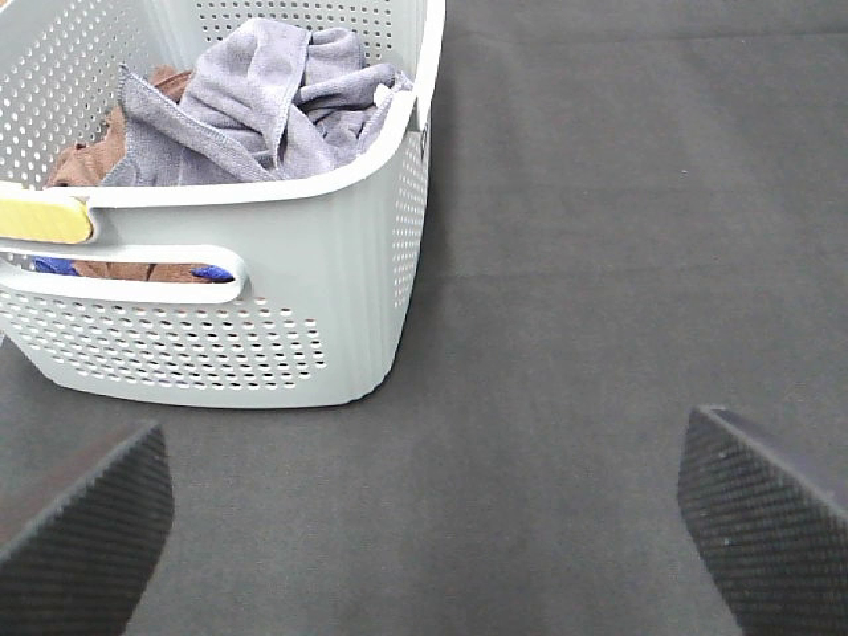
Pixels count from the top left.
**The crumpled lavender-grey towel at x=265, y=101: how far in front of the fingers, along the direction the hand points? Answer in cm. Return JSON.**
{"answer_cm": 37.8}

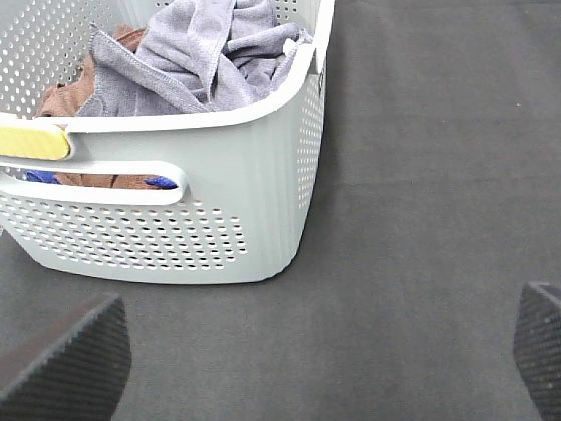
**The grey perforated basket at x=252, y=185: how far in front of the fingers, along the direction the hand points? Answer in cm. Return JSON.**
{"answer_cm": 18.4}

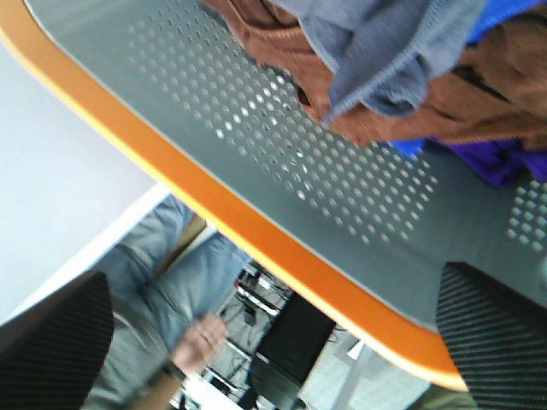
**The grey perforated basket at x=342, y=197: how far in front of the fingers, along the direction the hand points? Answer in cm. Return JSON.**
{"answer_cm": 18.1}

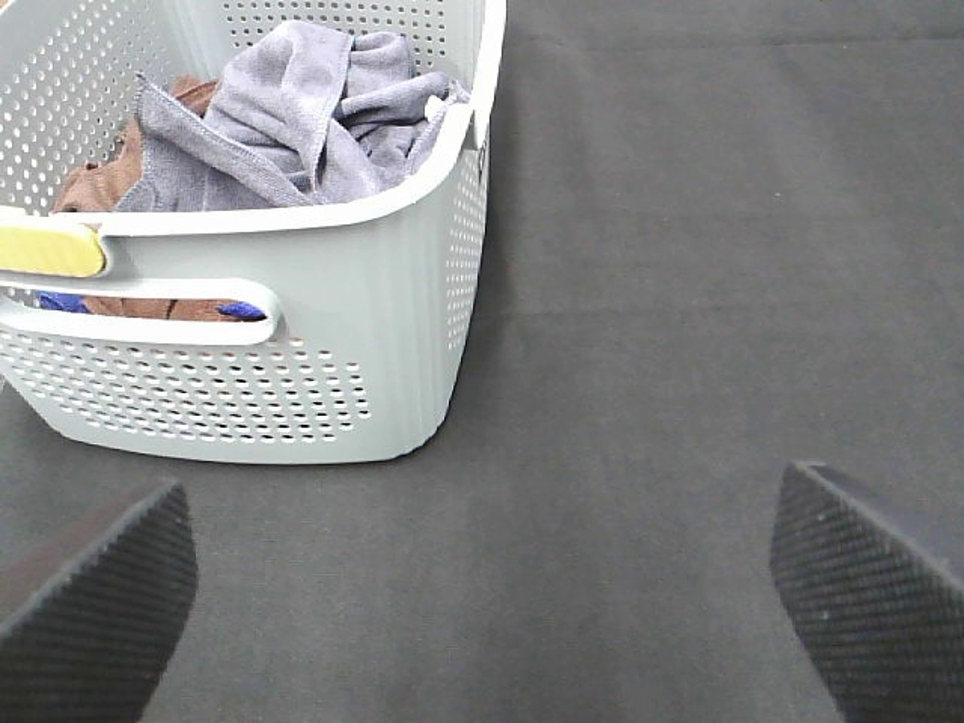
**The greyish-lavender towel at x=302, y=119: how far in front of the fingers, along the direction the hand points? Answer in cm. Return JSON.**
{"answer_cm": 37.6}

